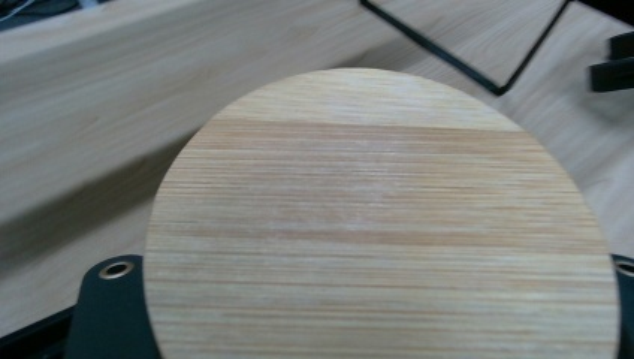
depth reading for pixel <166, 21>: 0.357 meters.
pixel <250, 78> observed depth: 0.317 meters.
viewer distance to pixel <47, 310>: 0.198 meters.
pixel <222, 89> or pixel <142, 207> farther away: Pixel <222, 89>.
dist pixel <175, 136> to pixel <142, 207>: 0.067 meters.
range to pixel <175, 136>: 0.273 meters.
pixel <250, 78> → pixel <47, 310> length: 0.238 meters.
